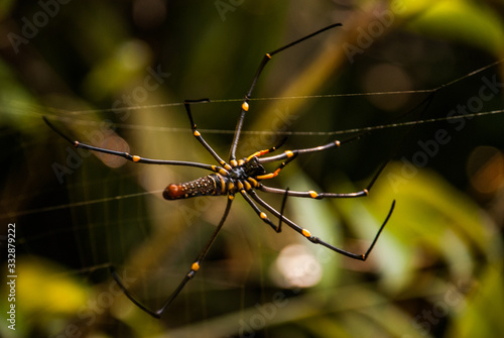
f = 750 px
### Please, the length of the spider @ [240, 181]? (Unit: cm) Round it. Number only.
11

### How far from the camera would you say the spider @ [240, 181] is? (Unit: cm) Round it. Number only.
24

